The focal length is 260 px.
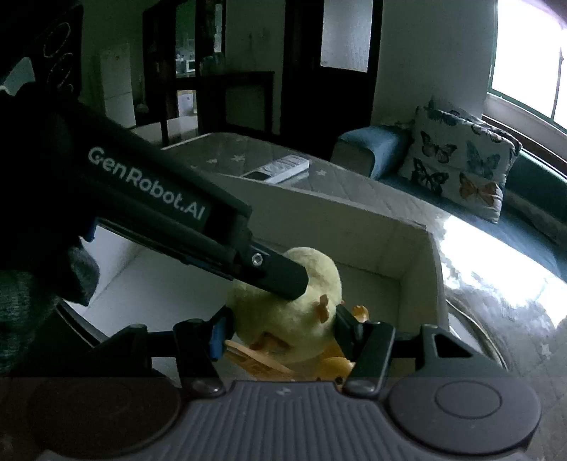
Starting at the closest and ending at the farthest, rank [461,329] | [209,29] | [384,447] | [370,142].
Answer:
[384,447], [461,329], [370,142], [209,29]

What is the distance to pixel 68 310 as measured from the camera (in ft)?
0.423

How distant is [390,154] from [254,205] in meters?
1.121

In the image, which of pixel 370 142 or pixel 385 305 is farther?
pixel 370 142

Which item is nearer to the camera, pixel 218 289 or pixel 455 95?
pixel 218 289

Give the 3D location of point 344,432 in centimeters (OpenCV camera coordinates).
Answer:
(1.2, 3.6, 4.2)

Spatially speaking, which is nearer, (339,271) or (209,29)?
(339,271)

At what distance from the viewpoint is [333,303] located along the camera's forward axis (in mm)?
152

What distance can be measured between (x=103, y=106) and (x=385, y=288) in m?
4.361

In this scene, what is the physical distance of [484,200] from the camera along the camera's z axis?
1.010 m

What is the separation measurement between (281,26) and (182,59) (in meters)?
2.616

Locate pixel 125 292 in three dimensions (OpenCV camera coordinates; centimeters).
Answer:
(-14.8, 4.2, 22.2)

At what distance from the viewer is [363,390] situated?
0.053 meters

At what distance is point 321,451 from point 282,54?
2518 mm

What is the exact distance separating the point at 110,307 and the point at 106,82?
4.247 m

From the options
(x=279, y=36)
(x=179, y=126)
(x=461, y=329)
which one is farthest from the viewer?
(x=179, y=126)

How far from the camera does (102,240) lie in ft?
0.669

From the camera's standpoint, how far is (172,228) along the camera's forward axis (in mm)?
72

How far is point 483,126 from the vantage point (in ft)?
3.340

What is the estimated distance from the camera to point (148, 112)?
372.6cm

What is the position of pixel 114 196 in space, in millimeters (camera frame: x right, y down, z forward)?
(-46, -14, 62)

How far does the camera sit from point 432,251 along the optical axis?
19.1 cm

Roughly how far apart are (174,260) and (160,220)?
0.671 ft
